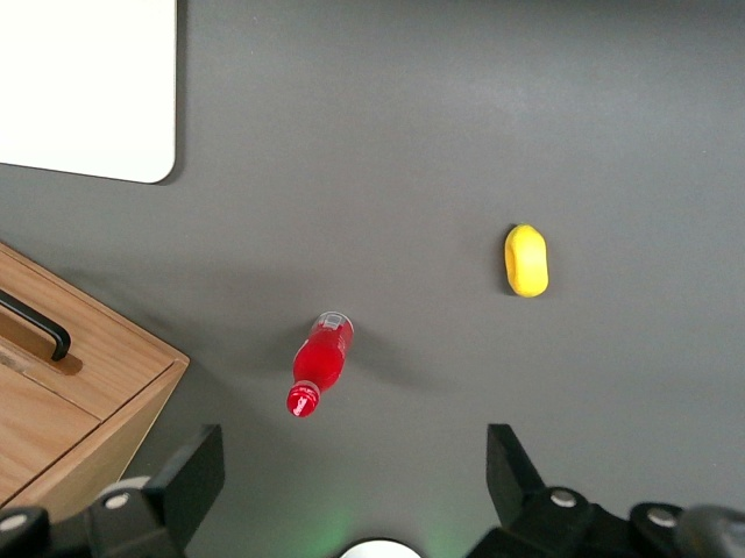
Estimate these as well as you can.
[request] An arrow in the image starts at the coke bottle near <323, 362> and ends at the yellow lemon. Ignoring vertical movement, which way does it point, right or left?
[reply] Right.
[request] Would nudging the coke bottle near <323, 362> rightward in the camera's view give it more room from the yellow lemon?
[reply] No.
